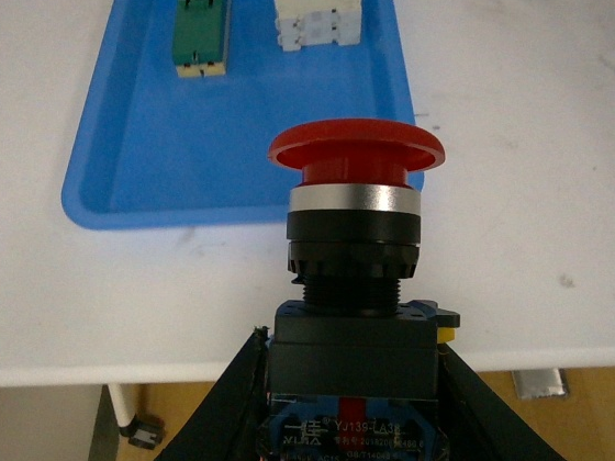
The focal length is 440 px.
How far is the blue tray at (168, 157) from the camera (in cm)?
35.6
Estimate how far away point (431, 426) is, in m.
0.079
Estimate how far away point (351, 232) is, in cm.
8.0
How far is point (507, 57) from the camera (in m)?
0.399
